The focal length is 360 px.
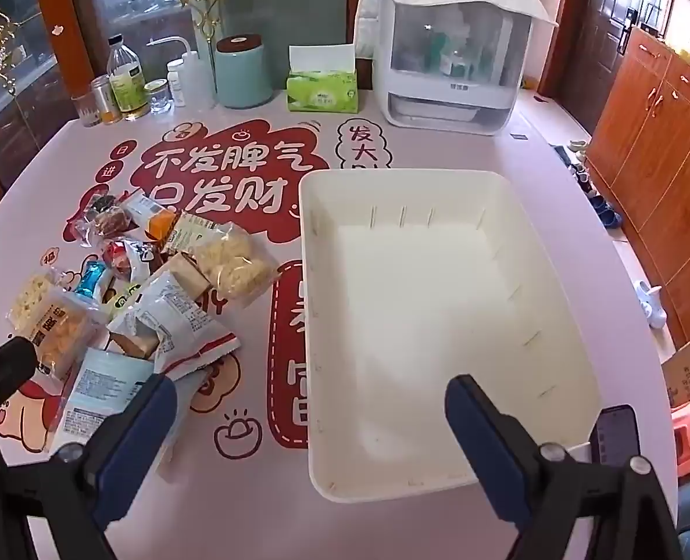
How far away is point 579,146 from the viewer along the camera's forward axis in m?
1.99

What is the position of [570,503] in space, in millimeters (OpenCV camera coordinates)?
(50, 48, 54)

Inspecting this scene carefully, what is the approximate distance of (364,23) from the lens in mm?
527

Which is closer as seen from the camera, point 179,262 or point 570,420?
point 570,420

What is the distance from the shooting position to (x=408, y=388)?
322 millimetres

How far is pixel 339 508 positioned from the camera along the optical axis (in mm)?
257

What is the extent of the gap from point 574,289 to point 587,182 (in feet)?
5.94

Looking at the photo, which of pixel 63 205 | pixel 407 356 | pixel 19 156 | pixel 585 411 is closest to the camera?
pixel 585 411

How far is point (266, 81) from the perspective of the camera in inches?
23.65

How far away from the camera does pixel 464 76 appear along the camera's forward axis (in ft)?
1.61

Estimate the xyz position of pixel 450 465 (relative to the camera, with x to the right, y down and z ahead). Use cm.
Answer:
(9.7, 16.4, 27.6)

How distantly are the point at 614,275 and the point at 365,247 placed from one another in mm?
387

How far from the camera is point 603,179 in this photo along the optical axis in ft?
5.48

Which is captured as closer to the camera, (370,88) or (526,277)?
(526,277)

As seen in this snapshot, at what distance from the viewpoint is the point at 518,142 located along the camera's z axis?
599 mm

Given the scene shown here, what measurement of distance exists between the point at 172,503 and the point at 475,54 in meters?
0.72

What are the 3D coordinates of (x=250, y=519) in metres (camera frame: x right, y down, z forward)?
(-0.075, 0.205, 0.244)

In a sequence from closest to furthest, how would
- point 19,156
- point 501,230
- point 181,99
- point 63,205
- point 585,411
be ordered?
point 585,411 < point 501,230 < point 63,205 < point 181,99 < point 19,156

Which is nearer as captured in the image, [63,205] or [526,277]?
[526,277]

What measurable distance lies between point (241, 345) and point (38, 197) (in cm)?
53.0

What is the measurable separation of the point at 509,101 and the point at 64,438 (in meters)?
0.78

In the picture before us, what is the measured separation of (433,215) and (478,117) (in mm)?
293

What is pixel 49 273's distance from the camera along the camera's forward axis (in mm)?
369
